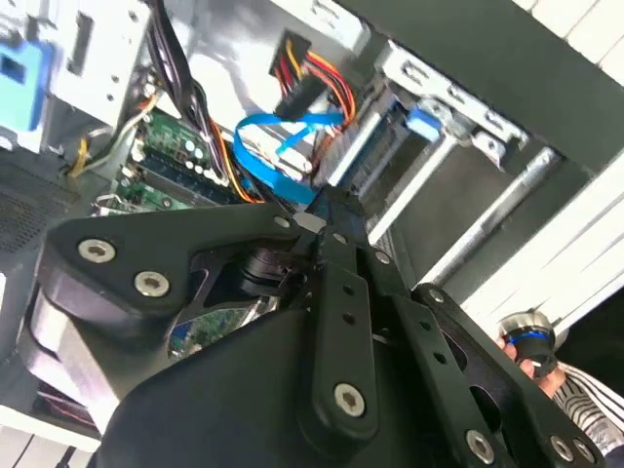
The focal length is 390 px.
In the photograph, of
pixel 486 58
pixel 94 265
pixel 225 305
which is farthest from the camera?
pixel 486 58

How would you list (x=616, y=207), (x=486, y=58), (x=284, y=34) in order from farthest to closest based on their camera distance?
(x=616, y=207)
(x=284, y=34)
(x=486, y=58)

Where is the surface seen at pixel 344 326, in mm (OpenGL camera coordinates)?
(7, -19, -79)

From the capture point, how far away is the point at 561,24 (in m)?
0.309

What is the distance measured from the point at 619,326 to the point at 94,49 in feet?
2.156

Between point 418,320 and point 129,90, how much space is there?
0.177 metres

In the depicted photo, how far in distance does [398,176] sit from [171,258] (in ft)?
0.523

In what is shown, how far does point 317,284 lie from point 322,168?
0.600 ft

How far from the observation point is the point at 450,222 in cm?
27.4

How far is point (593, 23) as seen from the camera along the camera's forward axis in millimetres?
307

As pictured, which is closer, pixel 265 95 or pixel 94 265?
pixel 94 265

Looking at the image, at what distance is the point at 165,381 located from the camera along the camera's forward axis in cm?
6.0

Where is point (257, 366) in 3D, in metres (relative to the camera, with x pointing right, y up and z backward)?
(-0.009, -0.024, -0.070)

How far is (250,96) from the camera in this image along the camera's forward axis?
13.56 inches

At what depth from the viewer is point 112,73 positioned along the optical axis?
183 millimetres

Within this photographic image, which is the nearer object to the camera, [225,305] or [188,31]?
[225,305]

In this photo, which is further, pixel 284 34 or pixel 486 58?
pixel 284 34

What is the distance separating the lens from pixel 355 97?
26.8cm

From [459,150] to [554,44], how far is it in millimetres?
155

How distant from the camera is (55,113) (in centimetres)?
20.4

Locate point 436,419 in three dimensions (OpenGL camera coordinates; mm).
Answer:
(23, -34, -70)

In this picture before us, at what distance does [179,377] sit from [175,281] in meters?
0.019

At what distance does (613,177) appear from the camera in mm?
369
